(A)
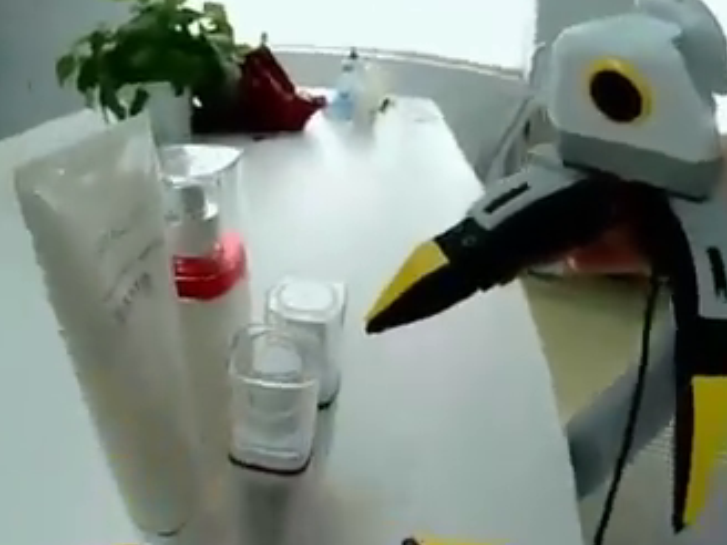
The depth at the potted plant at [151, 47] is 28.4 inches.
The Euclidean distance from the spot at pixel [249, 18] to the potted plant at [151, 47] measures 63.8 inches.
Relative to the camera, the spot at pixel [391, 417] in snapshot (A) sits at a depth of 11.3 inches.
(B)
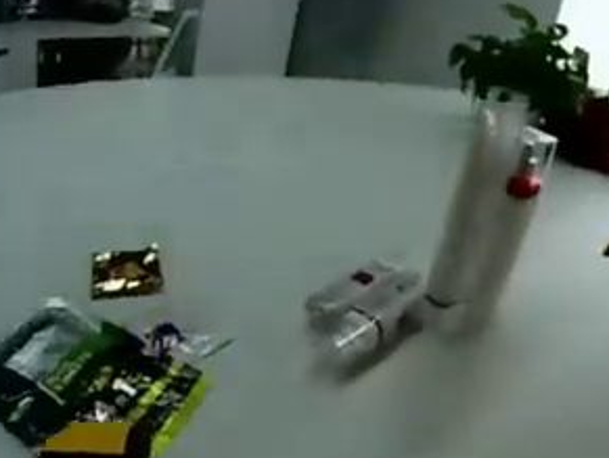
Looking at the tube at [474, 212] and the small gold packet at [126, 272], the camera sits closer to the tube.
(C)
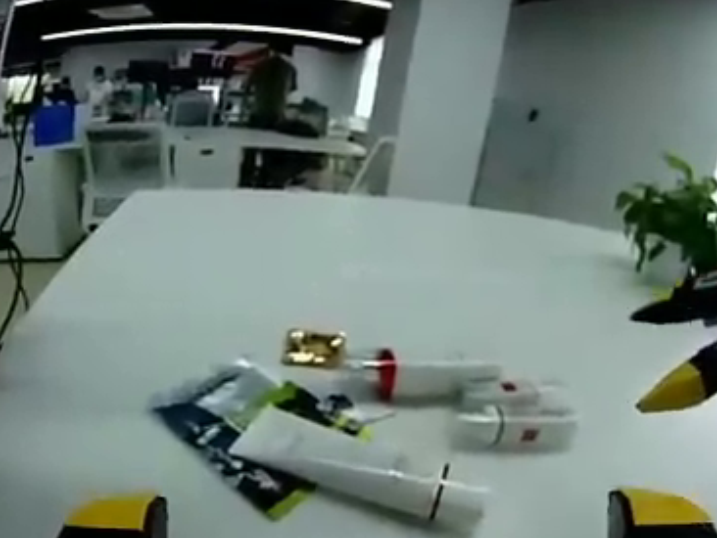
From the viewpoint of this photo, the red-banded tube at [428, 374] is 14.7 inches away.
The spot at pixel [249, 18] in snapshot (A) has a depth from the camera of 81.8 inches.
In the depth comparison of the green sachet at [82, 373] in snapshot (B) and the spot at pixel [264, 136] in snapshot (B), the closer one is the green sachet at [82, 373] in snapshot (B).
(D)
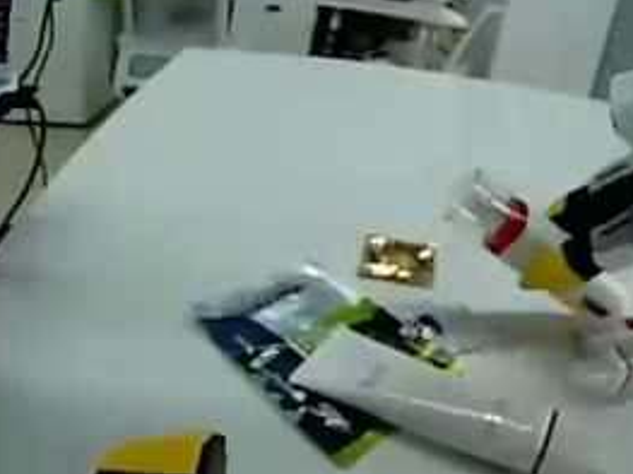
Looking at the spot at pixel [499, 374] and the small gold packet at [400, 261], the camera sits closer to the spot at pixel [499, 374].
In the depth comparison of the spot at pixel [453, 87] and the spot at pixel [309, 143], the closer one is the spot at pixel [309, 143].
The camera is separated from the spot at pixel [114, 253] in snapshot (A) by 4.2 inches.
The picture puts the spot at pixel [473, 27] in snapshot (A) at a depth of 81.4 inches.
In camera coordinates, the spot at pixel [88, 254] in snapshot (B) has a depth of 14.9 inches.
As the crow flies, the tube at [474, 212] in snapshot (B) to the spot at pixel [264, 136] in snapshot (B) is 20.2 inches.
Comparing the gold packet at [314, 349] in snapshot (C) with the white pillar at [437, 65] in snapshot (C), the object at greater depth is the white pillar.
